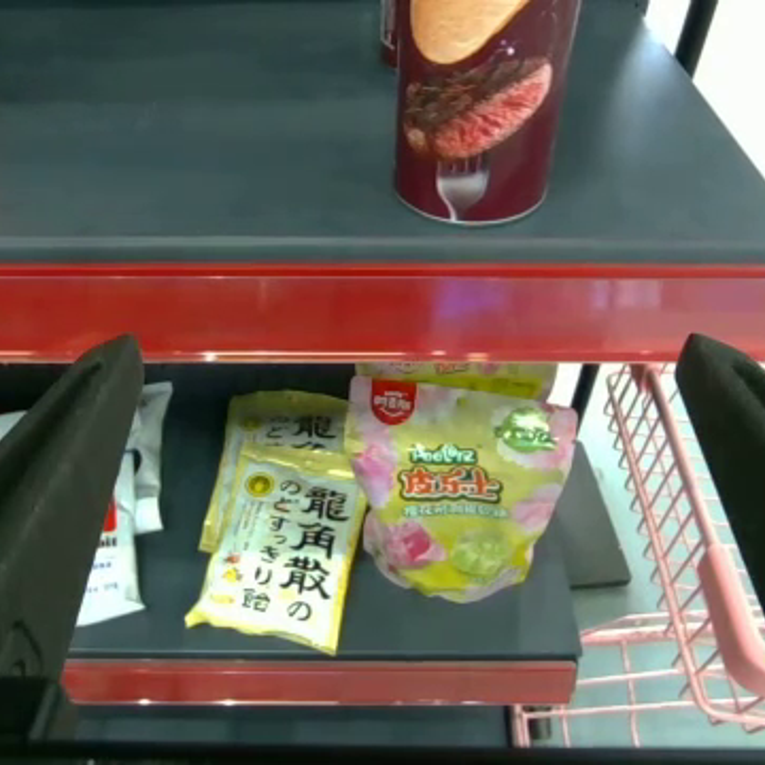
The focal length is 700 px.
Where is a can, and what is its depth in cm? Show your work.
Position in the image: (485, 49)
Endpoints: (399, 110), (558, 113)
Size in the image = sqrt((558 - 399)**2 + (113 - 110)**2) = 159 px
True size ~ 5.8 cm
Depth = focal length * true size / size in the image = 700 * 5.8 / 159 = 25.5 cm
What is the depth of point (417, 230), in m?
0.28
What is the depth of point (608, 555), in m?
1.23
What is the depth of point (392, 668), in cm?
57.2
